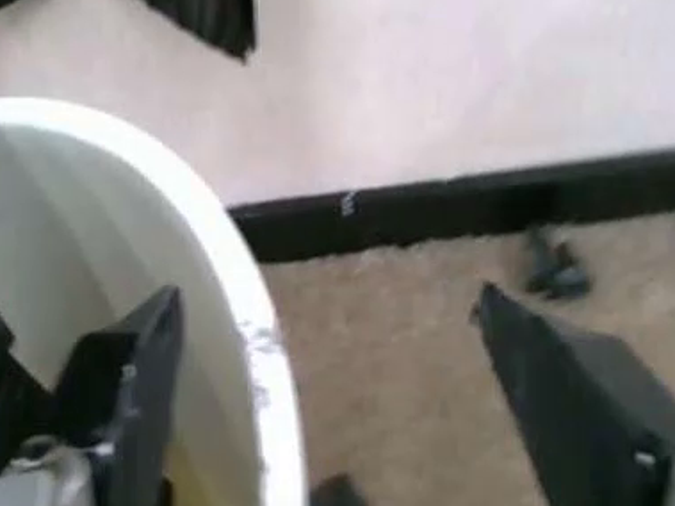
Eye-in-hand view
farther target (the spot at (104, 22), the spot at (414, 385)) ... The spot at (414, 385).
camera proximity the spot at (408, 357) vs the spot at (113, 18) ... The spot at (113, 18).
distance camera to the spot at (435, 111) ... 43 cm.
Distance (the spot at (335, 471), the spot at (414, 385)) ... 8 cm.
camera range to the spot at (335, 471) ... 41 cm.
